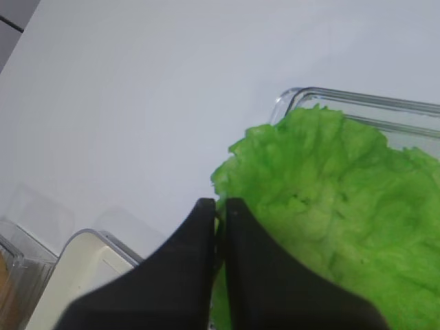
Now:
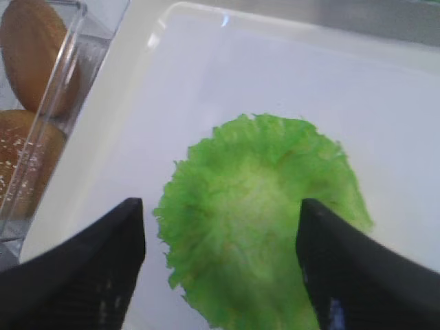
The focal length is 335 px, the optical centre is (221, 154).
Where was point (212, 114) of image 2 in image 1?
out of view
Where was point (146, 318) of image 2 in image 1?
out of view
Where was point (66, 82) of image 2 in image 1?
out of view
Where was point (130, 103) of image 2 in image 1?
out of view
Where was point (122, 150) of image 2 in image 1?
out of view
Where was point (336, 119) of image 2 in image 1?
out of view
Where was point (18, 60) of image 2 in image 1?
out of view
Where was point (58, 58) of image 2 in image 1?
out of view
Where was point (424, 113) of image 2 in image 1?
out of view
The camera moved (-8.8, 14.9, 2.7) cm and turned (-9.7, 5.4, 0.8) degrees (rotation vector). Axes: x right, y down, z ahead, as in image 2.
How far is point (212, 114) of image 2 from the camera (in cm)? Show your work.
Same point in image 1: out of view, so can't triangulate
Depth ≈ 23.1 cm
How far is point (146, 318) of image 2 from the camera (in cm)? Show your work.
Same point in image 1: out of view, so can't triangulate
Depth ≈ 22.4 cm
